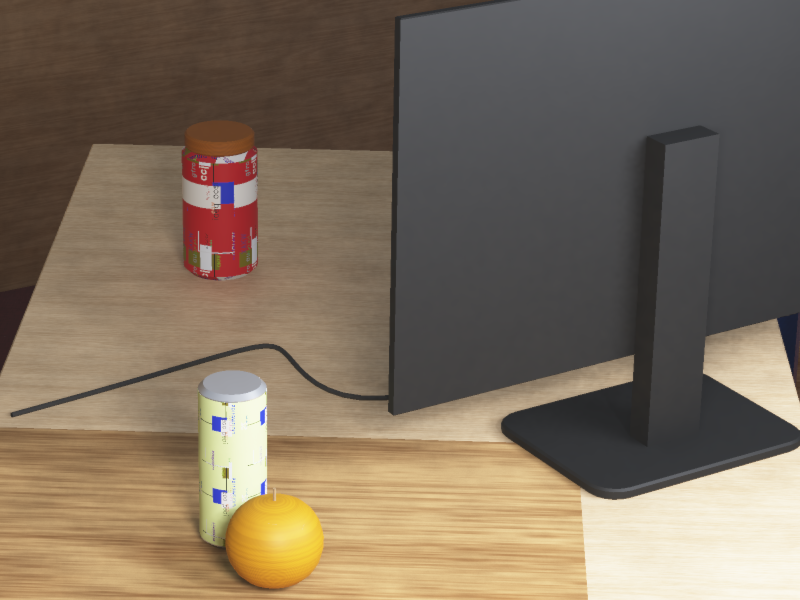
Compute the depth of the monitor at pixel [596, 221] in camera coordinates.
A: 7 feet
B: 27 feet
C: 14 feet
-> A
Compute the depth of the can at pixel [230, 448] in camera coordinates.
A: 1 foot
B: 4 feet
C: 7 feet
D: 2 feet
-> C
Compute the depth of the jar at pixel [220, 200] in camera coordinates.
A: 8 feet
B: 5 feet
-> A
Compute the depth of the surface at [14, 31] in camera coordinates.
A: 16 feet
B: 7 feet
C: 71 feet
D: 33 feet
-> A
Compute the depth of the surface at [347, 118] in camera coordinates.
A: 17 feet
B: 30 feet
-> A
Compute the depth of the surface at [791, 348] in camera coordinates.
A: 3 feet
B: 15 feet
C: 5 feet
D: 9 feet
-> B
i need the depth for the surface at [455, 186]
A: 3 feet
B: 7 feet
C: 2 feet
-> B
How distant is the jar at pixel [220, 200] from the surface at [791, 348]?
A: 13 feet
B: 7 feet
C: 25 feet
D: 48 feet
-> B
